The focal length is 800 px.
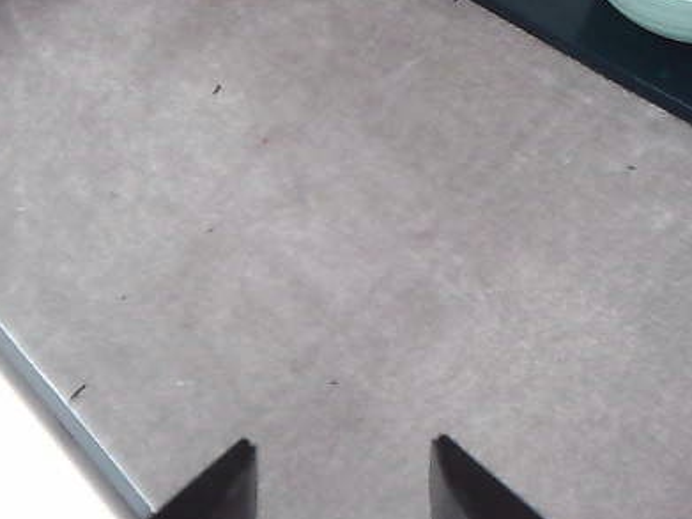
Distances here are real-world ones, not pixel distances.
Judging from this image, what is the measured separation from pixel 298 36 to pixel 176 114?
7.1 cm

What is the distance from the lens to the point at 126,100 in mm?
409

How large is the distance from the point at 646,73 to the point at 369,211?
0.410 feet

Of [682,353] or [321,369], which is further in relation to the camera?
[321,369]

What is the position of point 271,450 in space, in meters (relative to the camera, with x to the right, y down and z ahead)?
(-0.029, 0.075, 0.311)

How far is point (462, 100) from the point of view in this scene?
34.9cm

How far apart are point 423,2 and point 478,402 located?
0.192 metres

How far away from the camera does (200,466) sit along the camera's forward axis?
31.7cm

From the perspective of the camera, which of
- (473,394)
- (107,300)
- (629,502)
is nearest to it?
(629,502)

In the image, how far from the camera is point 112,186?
389 millimetres

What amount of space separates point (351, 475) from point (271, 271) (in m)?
0.094

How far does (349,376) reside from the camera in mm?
313

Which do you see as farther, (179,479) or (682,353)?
(179,479)

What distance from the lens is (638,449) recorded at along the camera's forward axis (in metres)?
0.274

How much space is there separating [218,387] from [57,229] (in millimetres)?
126

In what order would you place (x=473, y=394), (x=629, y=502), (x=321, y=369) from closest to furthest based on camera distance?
(x=629, y=502), (x=473, y=394), (x=321, y=369)

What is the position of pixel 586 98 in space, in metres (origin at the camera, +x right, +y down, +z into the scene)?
(0.099, -0.067, 0.333)

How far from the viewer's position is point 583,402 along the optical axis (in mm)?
284

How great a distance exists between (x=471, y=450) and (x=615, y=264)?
0.289 feet

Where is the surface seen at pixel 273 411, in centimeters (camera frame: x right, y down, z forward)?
(-2.9, 6.1, 31.7)

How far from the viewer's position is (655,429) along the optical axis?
0.274m

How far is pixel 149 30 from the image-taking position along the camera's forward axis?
42.3 centimetres

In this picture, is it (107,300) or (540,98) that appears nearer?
(540,98)
